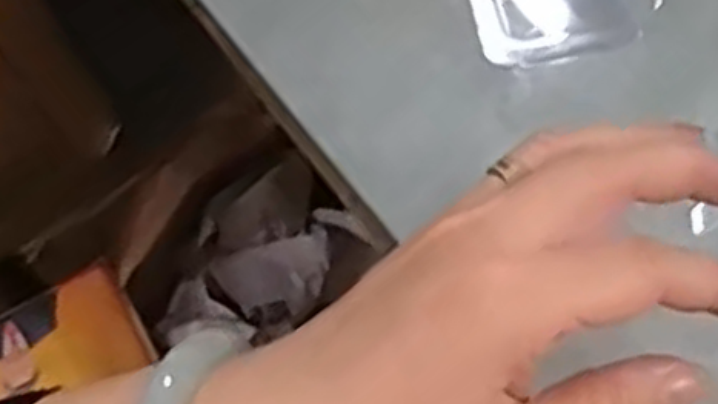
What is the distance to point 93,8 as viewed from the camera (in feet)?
2.227

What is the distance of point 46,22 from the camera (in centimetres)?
67.3

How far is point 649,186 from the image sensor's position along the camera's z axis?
10.33 inches

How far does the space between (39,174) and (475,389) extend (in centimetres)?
57.8

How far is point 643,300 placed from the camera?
0.793ft

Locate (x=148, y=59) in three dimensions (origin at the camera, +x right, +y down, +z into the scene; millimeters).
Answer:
(-139, -97, 728)

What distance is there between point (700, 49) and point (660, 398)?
0.170m

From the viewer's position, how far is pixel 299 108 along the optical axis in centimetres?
40.1

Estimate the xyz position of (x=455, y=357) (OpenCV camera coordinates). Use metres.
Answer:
(0.022, 0.035, 0.237)

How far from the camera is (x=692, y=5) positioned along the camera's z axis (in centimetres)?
38.6

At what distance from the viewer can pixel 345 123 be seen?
0.393 m

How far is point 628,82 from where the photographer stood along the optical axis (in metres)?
0.374

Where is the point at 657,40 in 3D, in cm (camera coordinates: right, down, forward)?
(11.3, -6.1, 37.9)

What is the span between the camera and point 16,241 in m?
0.788
